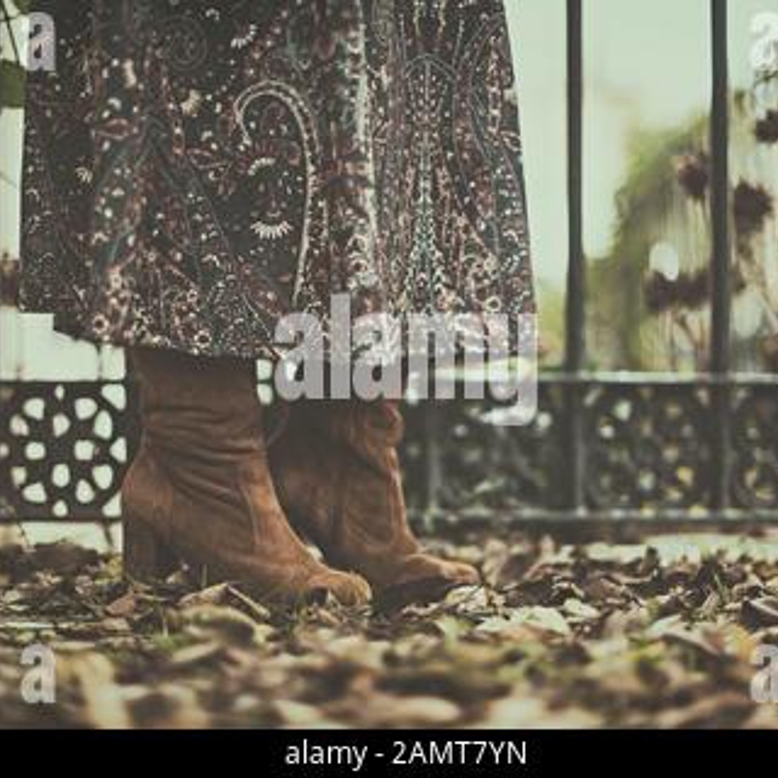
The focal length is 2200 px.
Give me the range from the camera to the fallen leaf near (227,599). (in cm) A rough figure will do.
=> About 210 cm
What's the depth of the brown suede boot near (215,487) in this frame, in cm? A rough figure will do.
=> About 214 cm
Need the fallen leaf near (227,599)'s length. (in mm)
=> About 80 mm
